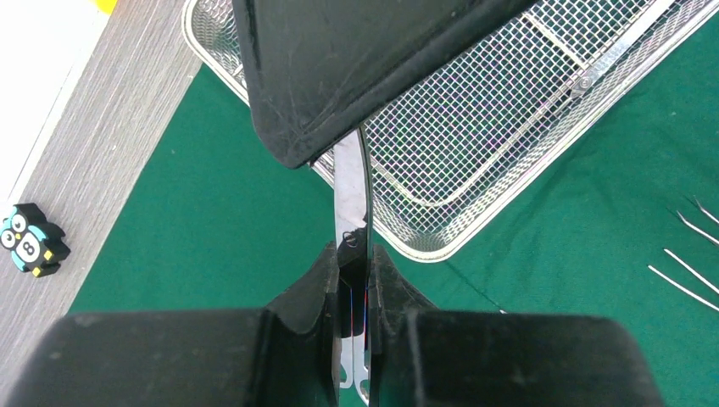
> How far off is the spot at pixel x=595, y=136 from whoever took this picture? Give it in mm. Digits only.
263
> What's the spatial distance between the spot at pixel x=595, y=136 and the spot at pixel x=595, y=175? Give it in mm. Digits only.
29
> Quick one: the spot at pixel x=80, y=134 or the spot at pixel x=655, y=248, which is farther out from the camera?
spot at pixel x=80, y=134
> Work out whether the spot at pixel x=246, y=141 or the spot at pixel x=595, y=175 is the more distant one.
spot at pixel x=246, y=141
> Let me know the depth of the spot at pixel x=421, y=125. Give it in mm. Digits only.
288
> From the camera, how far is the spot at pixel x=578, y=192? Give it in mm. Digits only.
269
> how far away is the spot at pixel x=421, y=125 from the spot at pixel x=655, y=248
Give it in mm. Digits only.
191
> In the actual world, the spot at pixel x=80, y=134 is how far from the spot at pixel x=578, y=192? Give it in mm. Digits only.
459
